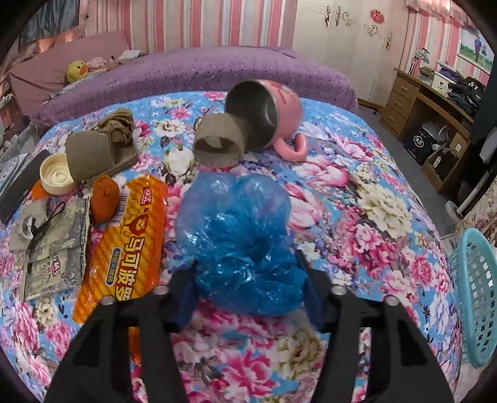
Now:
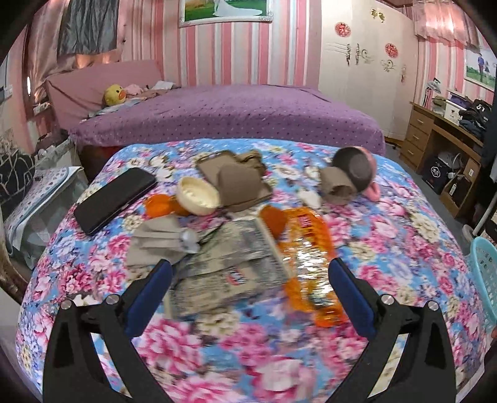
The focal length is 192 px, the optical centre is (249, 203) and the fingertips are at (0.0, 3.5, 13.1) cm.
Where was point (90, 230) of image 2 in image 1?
[4, 220]
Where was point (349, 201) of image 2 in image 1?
[241, 161]
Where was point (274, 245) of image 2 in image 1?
[86, 232]
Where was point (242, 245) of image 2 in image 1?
[68, 230]
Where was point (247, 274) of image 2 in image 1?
[61, 266]
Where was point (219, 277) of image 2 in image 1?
[47, 265]
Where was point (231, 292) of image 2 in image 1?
[48, 283]
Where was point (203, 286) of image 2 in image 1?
[38, 273]
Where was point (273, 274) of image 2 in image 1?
[75, 269]
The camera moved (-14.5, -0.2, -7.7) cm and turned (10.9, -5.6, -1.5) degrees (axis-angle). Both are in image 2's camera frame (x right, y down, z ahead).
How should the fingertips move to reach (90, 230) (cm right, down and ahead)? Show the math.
Match in image 1: (4, 220)
Lens distortion: too large to triangulate
Depth by eye ≈ 19.9 cm
Right of the camera ≈ -22.4 cm
Down from the camera ≈ 3.7 cm
From the fingertips = (right, down, depth) - fingertips = (-22.4, 3.7, 19.9) - (0.0, 3.5, 13.1) = (-22.4, 0.2, 6.8) cm
Between the fingers? no
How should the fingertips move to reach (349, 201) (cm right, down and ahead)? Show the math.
Match in image 1: (241, 161)
Lens distortion: too large to triangulate
Depth by eye ≈ 26.4 cm
Right of the camera ≈ 15.3 cm
Down from the camera ≈ -0.4 cm
From the fingertips = (right, down, depth) - fingertips = (15.3, -0.4, 26.4) - (0.0, 3.5, 13.1) = (15.3, -3.9, 13.3) cm
Between the fingers? no
